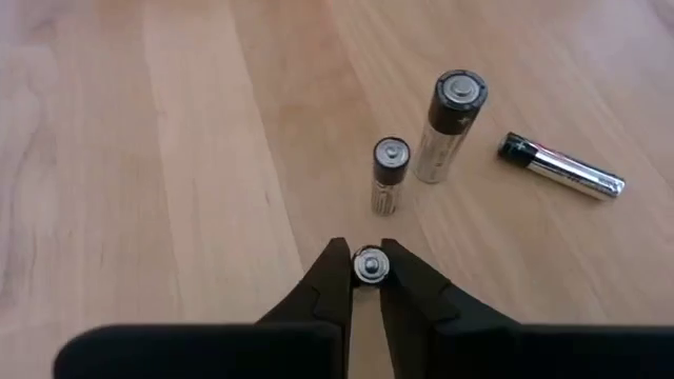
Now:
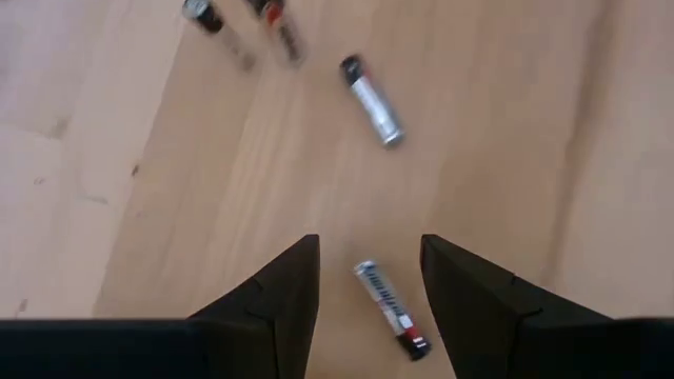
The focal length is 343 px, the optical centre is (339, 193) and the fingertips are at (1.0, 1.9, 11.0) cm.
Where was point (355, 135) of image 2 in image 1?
[556, 206]
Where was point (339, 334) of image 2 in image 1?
out of view
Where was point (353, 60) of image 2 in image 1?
[516, 139]
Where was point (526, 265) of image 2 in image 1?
out of view
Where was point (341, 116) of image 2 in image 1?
[522, 197]
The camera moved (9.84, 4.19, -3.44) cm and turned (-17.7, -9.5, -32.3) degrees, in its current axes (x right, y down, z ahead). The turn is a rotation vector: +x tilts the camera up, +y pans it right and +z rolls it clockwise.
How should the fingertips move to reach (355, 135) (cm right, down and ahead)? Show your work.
Same point in image 1: (556, 206)
Lens distortion: small
Without the rotation = (556, 206) rotated by (17.7, 9.5, 32.3) degrees = (621, 244)
Disparity in x = 621 - 355 = 266 px
Pixels from centre = 621 - 339 = 282 px
Depth = (focal length * move right - pixels from centre * move ahead) / disparity = (343 * 9.84 - 282 * (-3.44)) / 266 = (3375.12 - (-970.08)) / 266 = 4345.2 / 266 = 16.3 cm
Right of the camera = (x - centre x) * depth / focal length = (355 - 339) * 16.3 / 343 = 0.8 cm
Down from the camera = (y - centre y) * depth / focal length = (135 - 193) * 16.3 / 343 = -2.8 cm
Offset = (right, down, depth) - fingertips = (0.8, -2.8, 16.3) - (1.0, 1.9, 11.0) = (-0.2, -4.7, 5.3) cm
If I closed now, would that point be between the fingertips? no
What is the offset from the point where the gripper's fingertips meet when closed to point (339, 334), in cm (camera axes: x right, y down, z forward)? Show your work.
Same point in image 1: out of view, so can't triangulate
Estimated depth: about 14.5 cm
Right of the camera = (x - centre x) * depth / focal length = (339 - 339) * 14.5 / 343 = 0.0 cm
Down from the camera = (y - centre y) * depth / focal length = (334 - 193) * 14.5 / 343 = 6.0 cm
Offset = (right, down, depth) - fingertips = (0.0, 6.0, 14.5) - (1.0, 1.9, 11.0) = (-1.0, 4.1, 3.5) cm
If I closed now, would that point be between the fingertips? no
